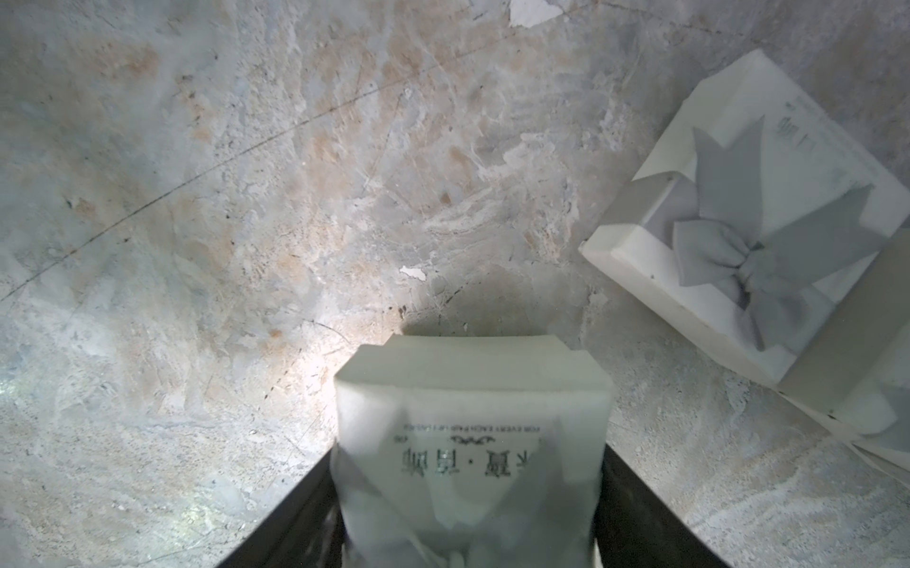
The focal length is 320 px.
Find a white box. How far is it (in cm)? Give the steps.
Pixel: (467, 389)
Endpoints: (332, 451), (603, 451)
Span in pixels = 603 - 332 = 271 px
Actual span ≈ 6.9 cm
Depth = focal length · actual span / span in pixels = 320 · 6.9 / 271 = 8.1 cm
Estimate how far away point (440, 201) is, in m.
0.140
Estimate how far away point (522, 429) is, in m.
0.079
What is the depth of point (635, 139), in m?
0.139
